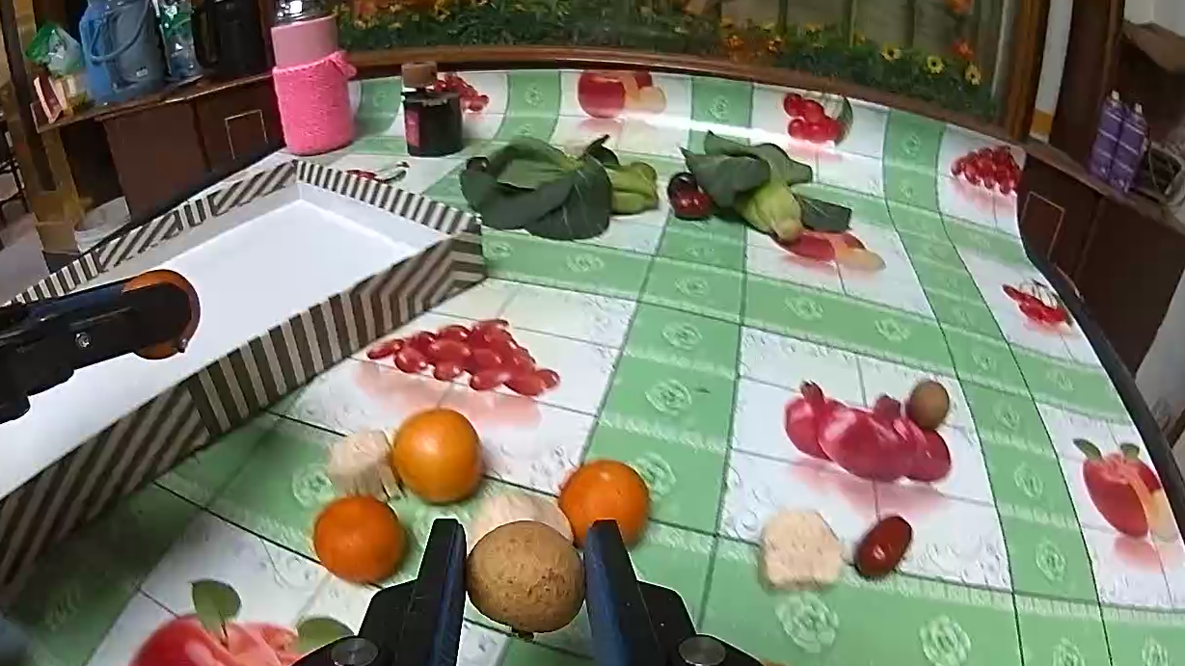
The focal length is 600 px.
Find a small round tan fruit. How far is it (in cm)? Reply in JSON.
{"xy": [522, 568], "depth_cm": 11.3}
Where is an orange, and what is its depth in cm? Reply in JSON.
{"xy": [603, 489], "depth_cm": 19.5}
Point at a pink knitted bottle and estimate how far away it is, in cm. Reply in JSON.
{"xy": [313, 71], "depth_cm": 51.2}
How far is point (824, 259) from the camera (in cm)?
37.0
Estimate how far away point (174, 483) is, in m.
0.231
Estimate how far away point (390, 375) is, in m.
0.284
